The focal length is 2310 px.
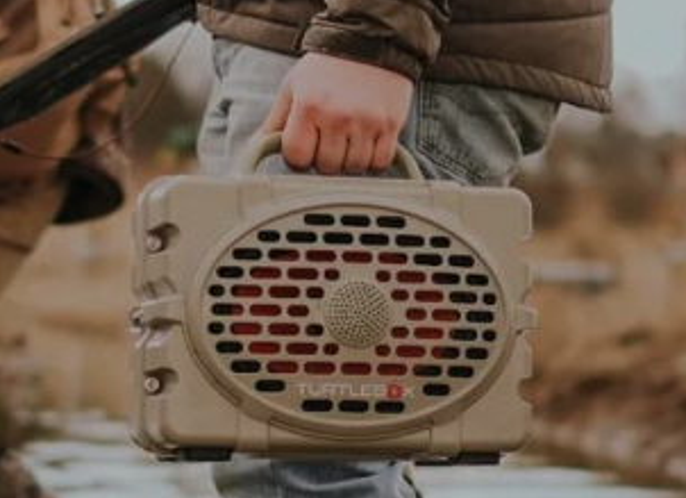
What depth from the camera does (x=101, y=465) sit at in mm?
8473

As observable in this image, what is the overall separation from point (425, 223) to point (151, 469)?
17.8 feet

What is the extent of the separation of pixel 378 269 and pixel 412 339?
0.34 ft

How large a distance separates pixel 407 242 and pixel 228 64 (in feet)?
1.82

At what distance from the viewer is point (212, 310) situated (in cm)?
301

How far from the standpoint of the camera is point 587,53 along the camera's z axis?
11.3ft

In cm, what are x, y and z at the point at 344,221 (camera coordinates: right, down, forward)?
(0, -4, 306)

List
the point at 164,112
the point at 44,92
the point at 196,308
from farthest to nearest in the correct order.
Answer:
the point at 164,112
the point at 44,92
the point at 196,308

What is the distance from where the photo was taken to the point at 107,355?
50.2 ft

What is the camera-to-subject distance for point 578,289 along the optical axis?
1410 centimetres

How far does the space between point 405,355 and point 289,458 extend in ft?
0.67

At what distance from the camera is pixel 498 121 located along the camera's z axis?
11.2 ft

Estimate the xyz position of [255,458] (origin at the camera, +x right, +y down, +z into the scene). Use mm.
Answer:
(-121, 290, 3210)

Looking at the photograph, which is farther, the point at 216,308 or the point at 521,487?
the point at 521,487

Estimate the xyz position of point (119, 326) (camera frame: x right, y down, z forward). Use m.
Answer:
(-1.80, 0.62, 18.60)

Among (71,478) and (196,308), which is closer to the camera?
(196,308)

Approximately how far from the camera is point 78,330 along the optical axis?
61.3 feet

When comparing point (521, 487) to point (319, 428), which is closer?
point (319, 428)

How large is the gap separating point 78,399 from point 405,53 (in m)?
8.51

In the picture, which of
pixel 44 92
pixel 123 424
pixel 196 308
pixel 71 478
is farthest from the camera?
pixel 123 424

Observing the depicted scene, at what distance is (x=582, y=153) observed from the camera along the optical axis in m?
29.9

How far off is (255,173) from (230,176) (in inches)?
1.7

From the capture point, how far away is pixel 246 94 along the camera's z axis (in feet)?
11.2
